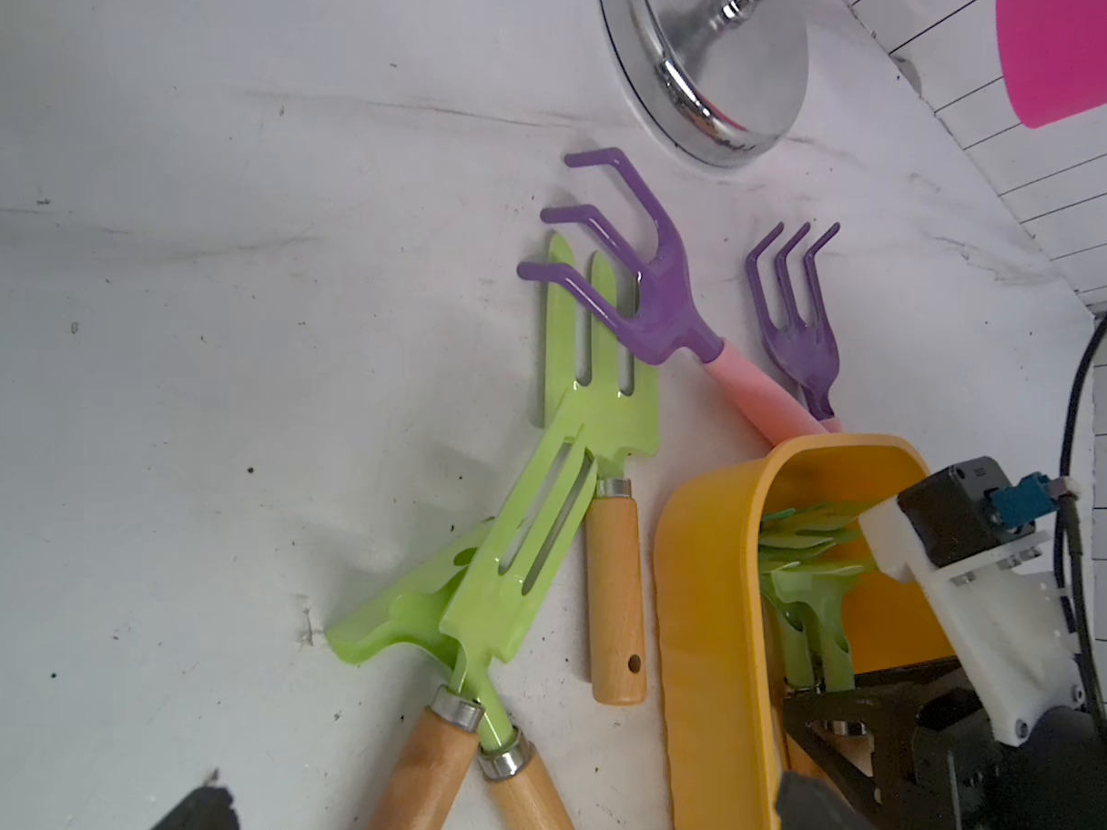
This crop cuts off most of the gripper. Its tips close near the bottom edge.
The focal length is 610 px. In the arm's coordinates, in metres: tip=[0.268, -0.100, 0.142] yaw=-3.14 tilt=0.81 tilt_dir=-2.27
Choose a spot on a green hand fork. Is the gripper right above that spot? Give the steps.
Green hand fork: at (623, 409)
Going straight down, the gripper lands at: (270, 663)
Offset right in the picture ~ 0.153 m
Offset up in the picture ~ 0.093 m
Picture right, in the arm's axes = (cos(yaw), sin(yaw)) = (cos(-3.14), sin(-3.14)) = (-1.000, -0.002)
Picture up, in the arm's axes = (-sin(yaw), cos(yaw)) = (0.002, -1.000)
Move = offset right * picture right + offset up * picture up = 0.153 * (-1.000, -0.002) + 0.093 * (0.002, -1.000) = (-0.153, -0.093) m
Goal = tip + move = (0.268, -0.100) + (-0.153, -0.093) = (0.115, -0.193) m
Distance to move = sqrt((-0.153)**2 + (-0.093)**2) = 0.179 m
Lined up (within 0.02 m)? 0.179 >= 0.02, so no
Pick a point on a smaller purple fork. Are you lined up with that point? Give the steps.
Smaller purple fork: at (799, 346)
Going straight down, the gripper lands at: (270, 663)
Offset right in the picture ~ 0.297 m
Offset up in the picture ~ 0.144 m
Picture right, in the arm's axes = (cos(yaw), sin(yaw)) = (cos(-3.14), sin(-3.14)) = (-1.000, -0.002)
Picture up, in the arm's axes = (-sin(yaw), cos(yaw)) = (0.002, -1.000)
Move = offset right * picture right + offset up * picture up = 0.297 * (-1.000, -0.002) + 0.144 * (0.002, -1.000) = (-0.297, -0.145) m
Goal = tip + move = (0.268, -0.100) + (-0.297, -0.145) = (-0.029, -0.245) m
Distance to move = sqrt((-0.297)**2 + (-0.145)**2) = 0.331 m
Lined up (within 0.02 m)? 0.331 >= 0.02, so no
